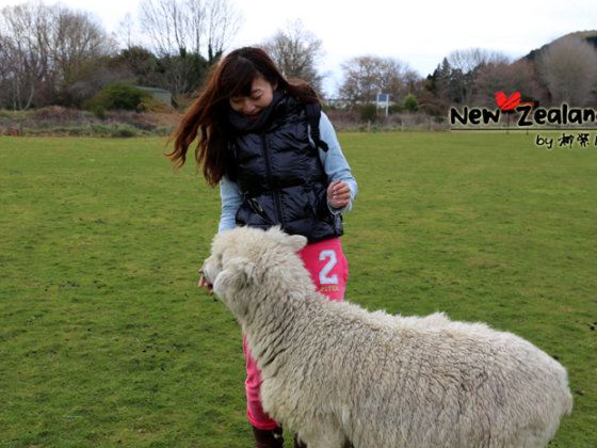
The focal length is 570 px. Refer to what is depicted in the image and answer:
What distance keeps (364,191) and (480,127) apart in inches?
1518

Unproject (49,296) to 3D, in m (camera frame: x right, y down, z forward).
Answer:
(-2.66, 0.77, 6.10)

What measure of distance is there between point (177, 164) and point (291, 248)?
115 centimetres

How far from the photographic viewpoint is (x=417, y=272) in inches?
286

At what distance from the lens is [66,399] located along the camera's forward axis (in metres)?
4.00

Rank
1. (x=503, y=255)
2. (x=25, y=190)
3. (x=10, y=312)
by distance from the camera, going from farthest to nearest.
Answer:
1. (x=25, y=190)
2. (x=503, y=255)
3. (x=10, y=312)

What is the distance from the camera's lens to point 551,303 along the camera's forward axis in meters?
6.21

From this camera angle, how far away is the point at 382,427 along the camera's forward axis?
2512 mm

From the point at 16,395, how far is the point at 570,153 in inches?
1117

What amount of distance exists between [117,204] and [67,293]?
559cm

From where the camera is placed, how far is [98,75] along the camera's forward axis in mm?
51567

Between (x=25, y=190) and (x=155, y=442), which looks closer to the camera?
(x=155, y=442)

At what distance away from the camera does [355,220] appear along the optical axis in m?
10.6

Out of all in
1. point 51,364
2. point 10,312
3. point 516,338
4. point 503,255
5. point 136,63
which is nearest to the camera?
point 516,338

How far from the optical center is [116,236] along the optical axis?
29.3 ft

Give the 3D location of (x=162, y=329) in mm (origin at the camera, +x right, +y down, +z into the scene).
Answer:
(-1265, 978, 5284)

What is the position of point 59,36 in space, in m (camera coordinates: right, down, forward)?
(-25.77, -20.16, 61.32)

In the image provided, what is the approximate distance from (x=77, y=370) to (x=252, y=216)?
2.31m

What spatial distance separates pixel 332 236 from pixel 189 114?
39.6 inches

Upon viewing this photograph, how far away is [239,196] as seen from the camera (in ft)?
10.7

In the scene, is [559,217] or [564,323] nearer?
[564,323]

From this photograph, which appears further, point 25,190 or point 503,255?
point 25,190

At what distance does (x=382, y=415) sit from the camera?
2.52 metres
